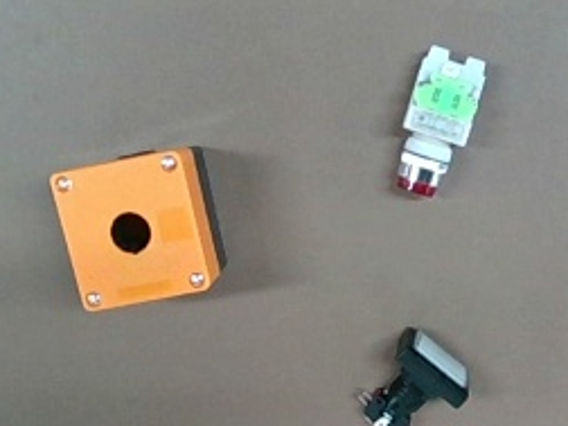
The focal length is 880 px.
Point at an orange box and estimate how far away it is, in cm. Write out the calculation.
Location: (136, 215)
Opposite edges: (124, 159), (153, 298)
Size in the image = √((153 − 124)² + (298 − 159)²) = 142 px
Actual size ≈ 7.6 cm
Depth = focal length × actual size / size in the image = 880 × 7.6 / 142 = 47.1 cm
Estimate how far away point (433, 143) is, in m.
0.50
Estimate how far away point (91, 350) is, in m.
0.55
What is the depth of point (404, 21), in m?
0.51
